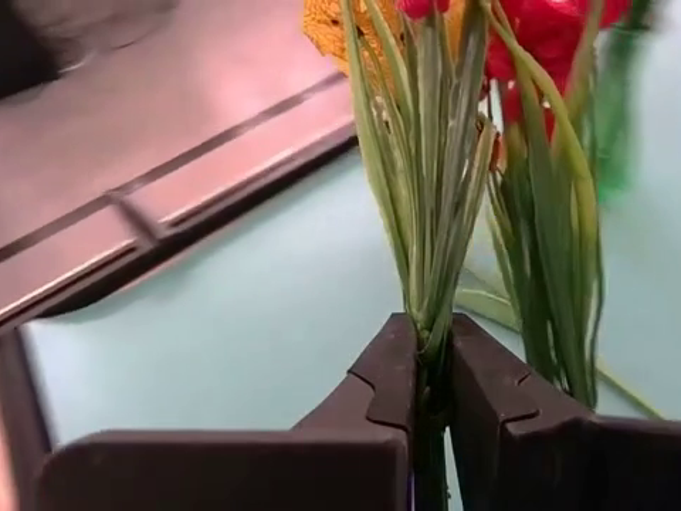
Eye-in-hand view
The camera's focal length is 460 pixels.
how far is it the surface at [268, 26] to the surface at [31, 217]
Around 143.1cm.
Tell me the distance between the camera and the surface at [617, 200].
Around 33.0cm.
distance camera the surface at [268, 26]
Around 242.4cm.
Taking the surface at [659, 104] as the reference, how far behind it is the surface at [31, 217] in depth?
Around 147.9cm.
